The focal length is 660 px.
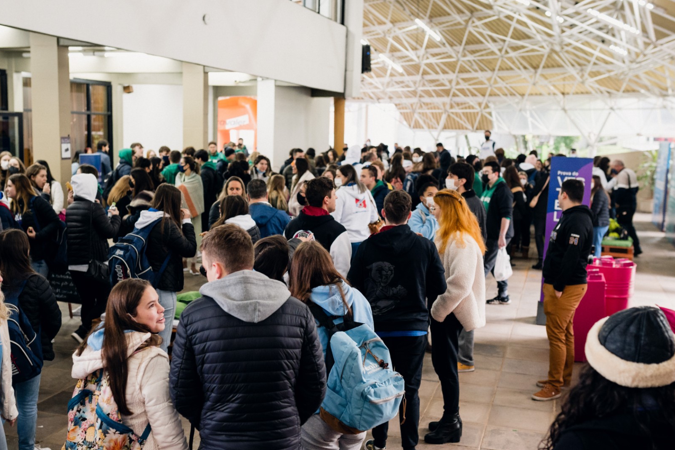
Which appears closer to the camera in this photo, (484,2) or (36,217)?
(36,217)

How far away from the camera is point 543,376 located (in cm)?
619

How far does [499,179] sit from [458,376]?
10.3 feet

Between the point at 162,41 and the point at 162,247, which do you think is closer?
the point at 162,247

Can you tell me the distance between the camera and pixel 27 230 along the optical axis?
6.18 metres

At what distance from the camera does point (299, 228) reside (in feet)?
16.6

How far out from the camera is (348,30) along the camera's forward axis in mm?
18865

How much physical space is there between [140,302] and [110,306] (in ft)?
0.39

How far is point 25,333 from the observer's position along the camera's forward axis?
393 centimetres

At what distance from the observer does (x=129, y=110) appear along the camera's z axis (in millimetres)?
17617

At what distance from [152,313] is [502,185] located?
605cm

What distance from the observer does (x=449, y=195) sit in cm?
486

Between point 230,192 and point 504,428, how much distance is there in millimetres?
3578

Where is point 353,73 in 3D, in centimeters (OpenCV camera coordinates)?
(45, -438, 1918)

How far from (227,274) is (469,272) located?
2.43 m

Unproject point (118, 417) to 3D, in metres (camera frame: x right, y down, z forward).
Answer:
(-0.87, 0.76, 2.58)

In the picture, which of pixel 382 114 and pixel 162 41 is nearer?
pixel 162 41

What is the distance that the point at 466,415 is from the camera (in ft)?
17.2

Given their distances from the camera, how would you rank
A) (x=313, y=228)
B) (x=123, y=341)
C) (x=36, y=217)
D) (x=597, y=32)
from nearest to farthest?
(x=123, y=341), (x=313, y=228), (x=36, y=217), (x=597, y=32)

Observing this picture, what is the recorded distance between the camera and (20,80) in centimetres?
1346

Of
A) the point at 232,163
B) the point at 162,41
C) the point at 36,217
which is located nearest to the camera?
the point at 36,217

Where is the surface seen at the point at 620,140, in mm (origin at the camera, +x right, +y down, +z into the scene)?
(16600, -4955, 38966)

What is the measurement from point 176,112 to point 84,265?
12017 mm
